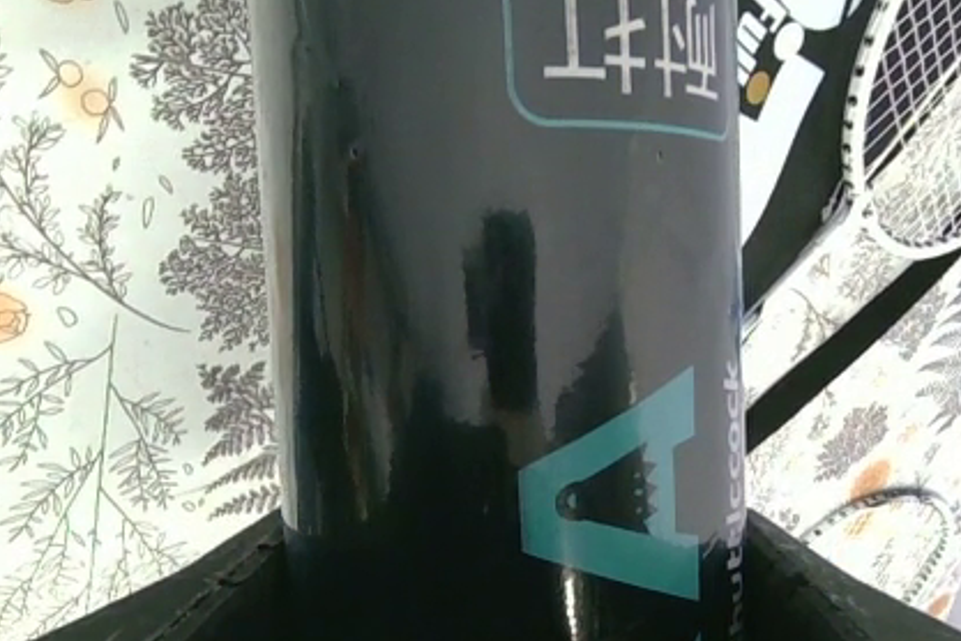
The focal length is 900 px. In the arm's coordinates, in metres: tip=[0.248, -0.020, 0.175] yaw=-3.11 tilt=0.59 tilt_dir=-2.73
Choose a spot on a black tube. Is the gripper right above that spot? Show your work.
Black tube: pixel (505, 240)
Spot straight below the gripper: (519, 521)
Gap right in the picture ≈ -0.012 m
Gap up in the picture ≈ 0.061 m
Picture right, in the arm's axes = (cos(yaw), sin(yaw)) = (cos(-3.11), sin(-3.11)) = (-1.000, -0.032)
Picture up, in the arm's axes = (-sin(yaw), cos(yaw)) = (0.032, -1.000)
Move = gap right × picture right + gap up × picture up = -0.012 × (-1.000, -0.032) + 0.061 × (0.032, -1.000) = (0.014, -0.061) m
Goal = tip + move = (0.248, -0.020) + (0.014, -0.061) = (0.262, -0.081) m
Distance to move = √(0.014² + (-0.061)²) = 0.063 m
Lined up (within 0.02 m)? 0.063 ≥ 0.02, so no
